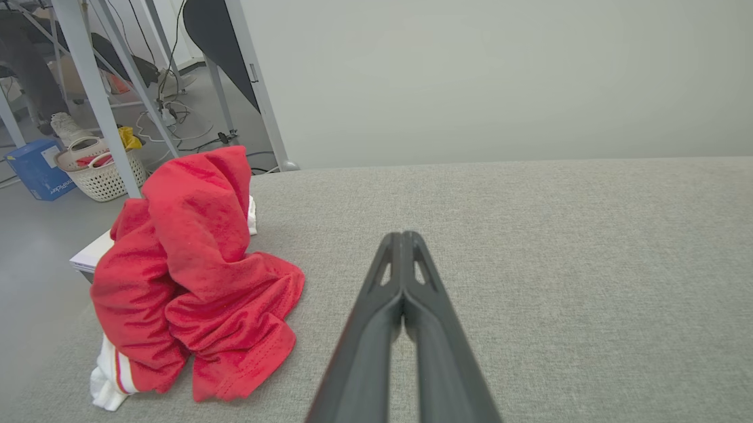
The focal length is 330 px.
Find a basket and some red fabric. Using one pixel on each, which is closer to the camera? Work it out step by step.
Basket: at (98, 181), depth: about 113.4 cm
Red fabric: at (195, 297), depth: about 22.0 cm
Comparison: 22.0 < 113.4
Closer: red fabric
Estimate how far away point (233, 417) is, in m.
0.214
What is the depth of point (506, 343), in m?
0.233
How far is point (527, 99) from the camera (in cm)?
60.0
